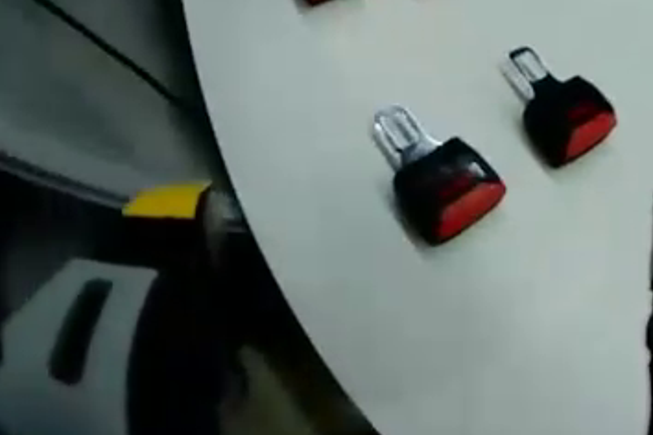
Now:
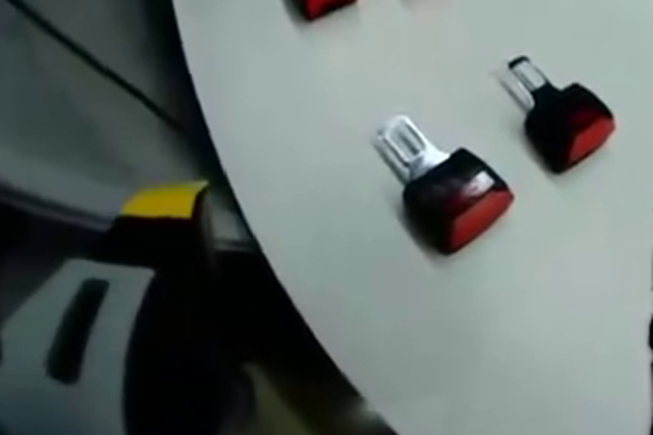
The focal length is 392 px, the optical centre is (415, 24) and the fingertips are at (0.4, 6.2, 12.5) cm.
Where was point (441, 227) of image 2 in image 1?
[429, 217]
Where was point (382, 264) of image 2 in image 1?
[373, 254]
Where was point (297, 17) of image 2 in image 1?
[301, 2]
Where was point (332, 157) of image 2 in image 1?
[330, 143]
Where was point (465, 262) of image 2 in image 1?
[458, 254]
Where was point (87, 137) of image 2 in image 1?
[95, 118]
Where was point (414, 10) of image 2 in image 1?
out of view
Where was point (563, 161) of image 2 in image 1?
[561, 155]
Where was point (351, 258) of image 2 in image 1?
[340, 245]
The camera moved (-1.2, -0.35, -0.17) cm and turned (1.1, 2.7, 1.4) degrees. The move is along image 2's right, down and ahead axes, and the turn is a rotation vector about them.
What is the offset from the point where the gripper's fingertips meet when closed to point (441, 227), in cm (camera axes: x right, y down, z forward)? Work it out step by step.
In image 1: (429, 217)
Lens distortion: large, but it has little effect on this depth
With the camera's turn undone = (429, 217) rotated by (-1.1, -2.7, -1.4) degrees = (415, 226)
Parallax in x = 415 - 441 = -26 px
Pixels from centre = 415 - 415 = 0 px
Depth = (focal length * move right - pixels from centre * move ahead) / parallax = (392 * (-1.2) - 0 * (-0.17)) / (-26) = (-470.4 - 0) / (-26) = -470.4 / (-26) = 18.1 cm
Right of the camera ~ 1.3 cm
Down from the camera ~ 10.4 cm
From the fingertips = (right, down, depth) - fingertips = (1.3, 10.4, 18.1) - (0.4, 6.2, 12.5) = (0.9, 4.2, 5.6) cm
Is that point where the fingertips would close? no
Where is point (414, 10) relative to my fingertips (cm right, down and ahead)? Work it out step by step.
In image 1: out of view, so can't triangulate
Depth ~ 32.6 cm
Right of the camera = (x - centre x) * depth / focal length = (414 - 415) * 32.6 / 392 = -0.1 cm
Down from the camera = (y - centre y) * depth / focal length = (10 - 24) * 32.6 / 392 = -1.2 cm
From the fingertips = (right, down, depth) - fingertips = (-0.1, -1.2, 32.6) - (0.4, 6.2, 12.5) = (-0.5, -7.4, 20.1) cm
Is that point where the fingertips would close? no
